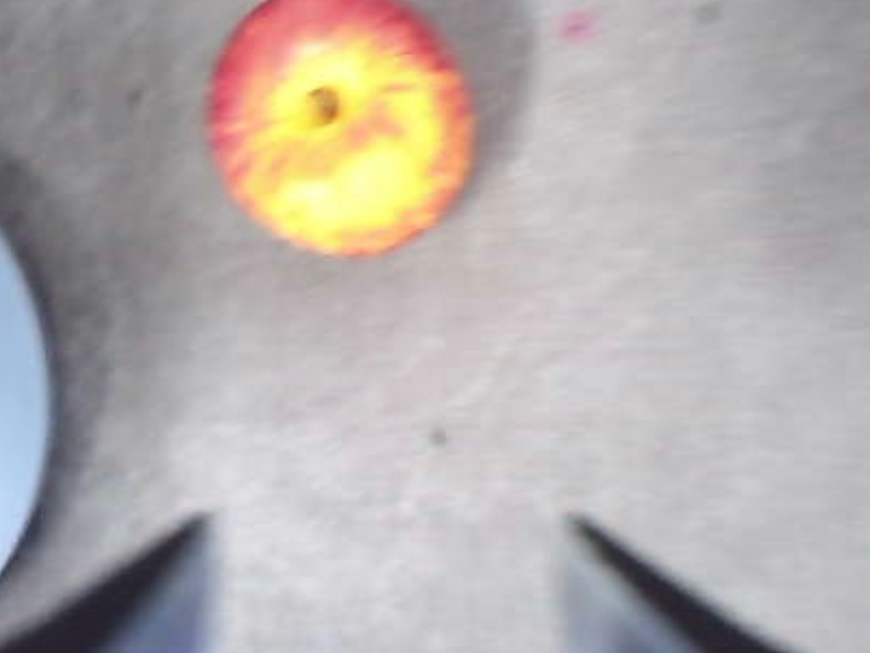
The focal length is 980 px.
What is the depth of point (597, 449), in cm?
29.5
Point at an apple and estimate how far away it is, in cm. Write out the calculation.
Pixel: (340, 116)
Opposite edges: (209, 117), (470, 117)
Apparent size = 470 - 209 = 261 px
Real size ≈ 7.1 cm
Depth = focal length * real size / apparent size = 980 * 7.1 / 261 = 26.7 cm
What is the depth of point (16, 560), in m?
0.37
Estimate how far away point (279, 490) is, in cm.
33.4
